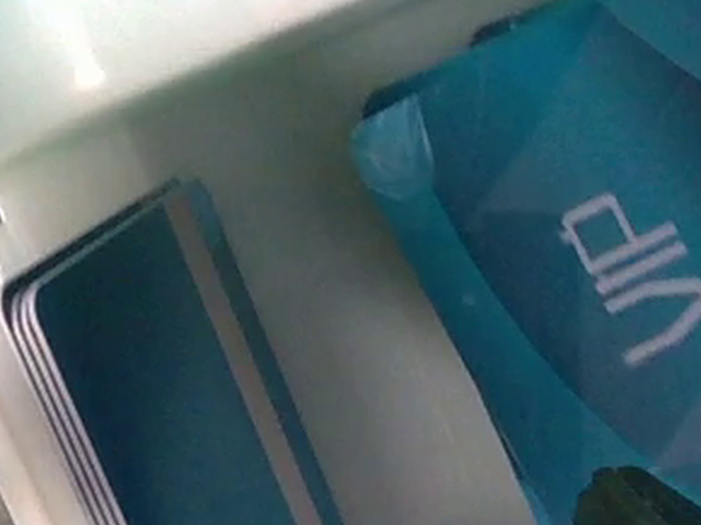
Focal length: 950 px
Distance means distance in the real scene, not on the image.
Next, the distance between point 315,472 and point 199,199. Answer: About 4.0 cm
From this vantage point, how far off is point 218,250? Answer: About 12.4 cm
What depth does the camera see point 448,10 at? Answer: About 12.2 cm
